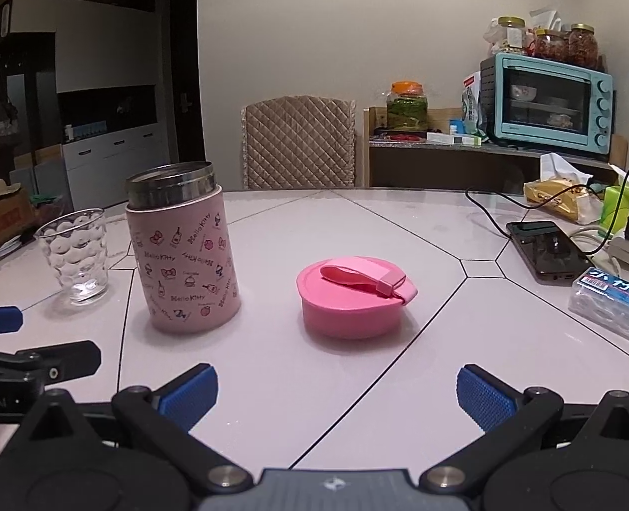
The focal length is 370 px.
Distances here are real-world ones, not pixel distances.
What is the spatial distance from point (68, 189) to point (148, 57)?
1413 millimetres

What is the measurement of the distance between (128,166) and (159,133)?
1.706ft

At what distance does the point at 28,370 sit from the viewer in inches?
4.67

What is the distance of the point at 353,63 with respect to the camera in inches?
51.34

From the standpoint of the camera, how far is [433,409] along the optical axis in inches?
8.07

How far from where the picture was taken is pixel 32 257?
513 millimetres

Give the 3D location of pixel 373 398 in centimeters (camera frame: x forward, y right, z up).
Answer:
(22.0, 3.6, -8.9)

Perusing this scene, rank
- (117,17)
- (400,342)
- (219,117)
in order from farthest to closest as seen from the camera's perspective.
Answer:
(117,17), (219,117), (400,342)

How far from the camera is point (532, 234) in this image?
41.9 cm

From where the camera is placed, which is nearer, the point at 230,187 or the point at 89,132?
the point at 230,187

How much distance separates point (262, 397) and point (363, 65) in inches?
53.94

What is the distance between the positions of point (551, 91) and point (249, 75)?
114.2 centimetres

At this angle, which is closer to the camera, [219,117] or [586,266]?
[586,266]

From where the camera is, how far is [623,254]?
343mm

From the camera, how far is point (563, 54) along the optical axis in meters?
0.89

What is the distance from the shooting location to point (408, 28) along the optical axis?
3.943 ft

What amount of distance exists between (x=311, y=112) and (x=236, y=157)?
433mm

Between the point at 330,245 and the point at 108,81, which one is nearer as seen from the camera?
the point at 330,245

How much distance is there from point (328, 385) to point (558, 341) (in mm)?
188

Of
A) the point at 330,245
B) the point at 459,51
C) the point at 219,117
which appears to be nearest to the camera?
the point at 330,245

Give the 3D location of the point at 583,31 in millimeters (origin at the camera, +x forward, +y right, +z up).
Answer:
(826, 869, 775)

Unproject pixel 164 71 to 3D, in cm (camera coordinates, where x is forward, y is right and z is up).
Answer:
(284.4, -134.4, 165.0)

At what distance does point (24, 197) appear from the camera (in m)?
1.69
